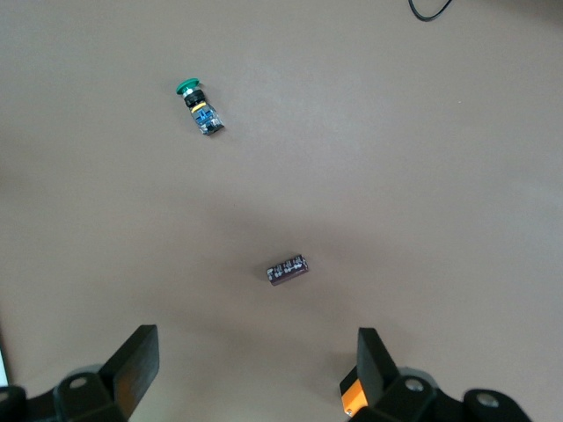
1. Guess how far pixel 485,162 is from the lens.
52.2 centimeters
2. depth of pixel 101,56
51.5 centimeters
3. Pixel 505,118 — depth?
51.1 centimeters
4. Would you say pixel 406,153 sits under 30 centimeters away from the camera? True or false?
False
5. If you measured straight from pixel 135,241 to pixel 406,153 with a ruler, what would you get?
45.6 centimeters
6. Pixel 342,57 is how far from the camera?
50.5 centimeters
